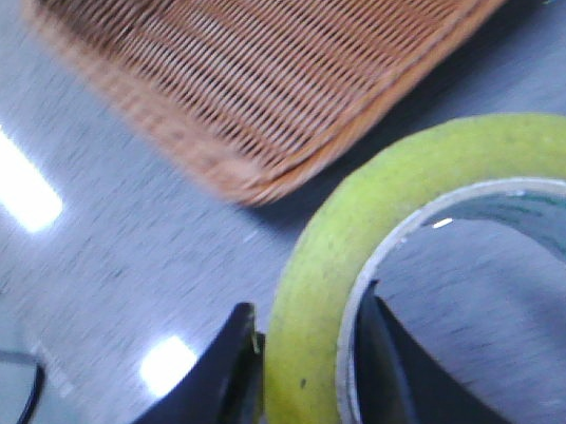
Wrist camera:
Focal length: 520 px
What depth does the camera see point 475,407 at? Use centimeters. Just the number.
7.2
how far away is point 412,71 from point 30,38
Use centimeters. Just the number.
30.9
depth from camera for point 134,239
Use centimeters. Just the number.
32.1
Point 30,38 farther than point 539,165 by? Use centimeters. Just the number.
31.9
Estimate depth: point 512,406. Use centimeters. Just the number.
25.2
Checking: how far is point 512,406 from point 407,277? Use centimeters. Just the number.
7.9
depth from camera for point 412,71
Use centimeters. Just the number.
26.8
